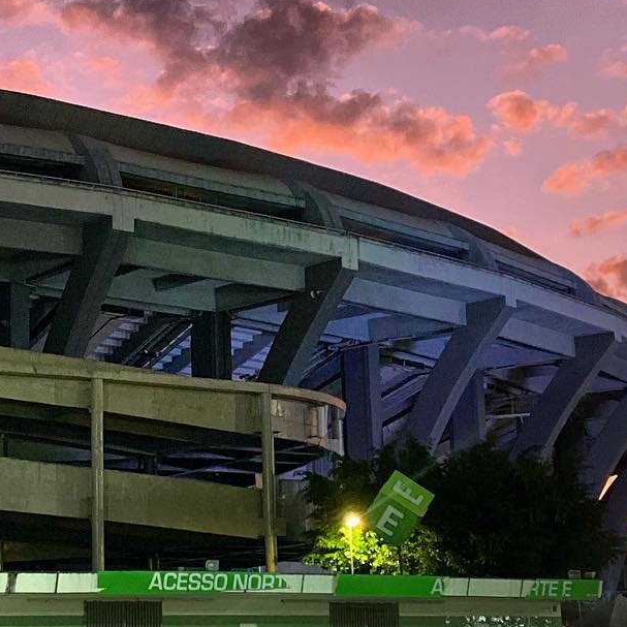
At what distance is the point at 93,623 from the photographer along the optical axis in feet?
134

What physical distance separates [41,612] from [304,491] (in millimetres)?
17919

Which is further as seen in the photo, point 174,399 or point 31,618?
point 174,399

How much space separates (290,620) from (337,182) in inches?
1365

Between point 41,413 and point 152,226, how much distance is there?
756cm

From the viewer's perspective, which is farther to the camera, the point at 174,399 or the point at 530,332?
the point at 530,332

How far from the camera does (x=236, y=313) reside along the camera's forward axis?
2636 inches

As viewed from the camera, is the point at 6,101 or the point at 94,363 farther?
the point at 6,101

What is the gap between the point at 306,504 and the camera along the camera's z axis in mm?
56827

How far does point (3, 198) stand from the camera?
5310cm

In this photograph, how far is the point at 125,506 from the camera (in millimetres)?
52056

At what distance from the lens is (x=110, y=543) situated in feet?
188

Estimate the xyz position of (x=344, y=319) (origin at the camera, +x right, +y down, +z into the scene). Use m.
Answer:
(1.24, 0.23, 70.42)

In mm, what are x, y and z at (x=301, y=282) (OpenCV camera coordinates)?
(-446, -1114, 62659)

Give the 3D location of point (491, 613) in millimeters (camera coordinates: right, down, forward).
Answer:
(4434, 7463, 44825)

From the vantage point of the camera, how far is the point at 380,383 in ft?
253

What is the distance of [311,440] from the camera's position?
57721mm

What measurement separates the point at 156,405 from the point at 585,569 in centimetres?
1585

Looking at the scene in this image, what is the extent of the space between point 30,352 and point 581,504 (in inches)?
765

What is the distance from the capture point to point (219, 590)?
4066cm

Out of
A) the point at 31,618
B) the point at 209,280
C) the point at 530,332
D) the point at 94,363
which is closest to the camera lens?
the point at 31,618

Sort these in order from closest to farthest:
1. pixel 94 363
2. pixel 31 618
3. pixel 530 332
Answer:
pixel 31 618, pixel 94 363, pixel 530 332

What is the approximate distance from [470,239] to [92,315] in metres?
19.8
